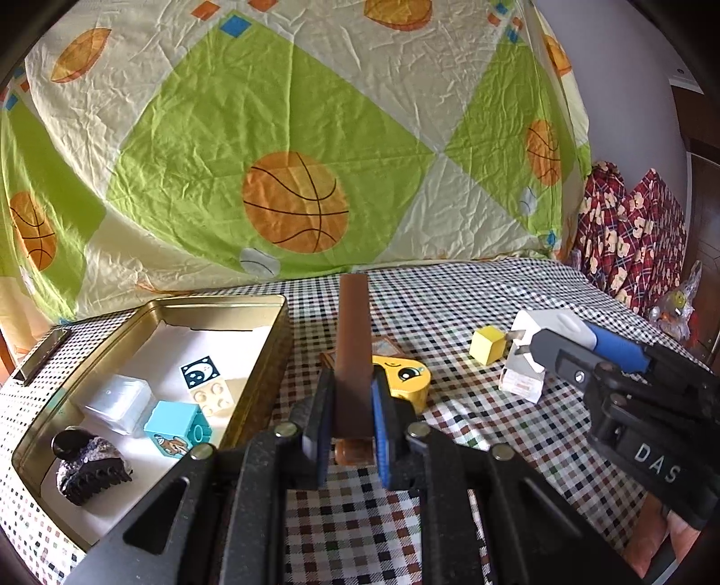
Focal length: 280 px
(1) Estimate depth: the surface at column 560, row 302. A rough figure will do. Use a full sentence.
Solution: The photo places the surface at column 560, row 302 at a depth of 14 inches.
(2) From the camera's viewpoint, is the surface at column 171, row 348 closer in than the surface at column 169, row 211?
Solution: yes
(3) Is the distance from the camera to the surface at column 220, row 186 smaller than the distance from the camera to the surface at column 443, row 402?
Solution: no
(4) At what distance from the camera does the surface at column 233, row 430 appear? A rough figure will do. Use a full sentence.
Solution: The depth of the surface at column 233, row 430 is 5 inches.
(5) I want to know how far the surface at column 443, row 402 is from the surface at column 157, row 114. A rough figure will do. Use a full sentence.
Solution: The 3D distance between the surface at column 443, row 402 and the surface at column 157, row 114 comes to 19 inches.
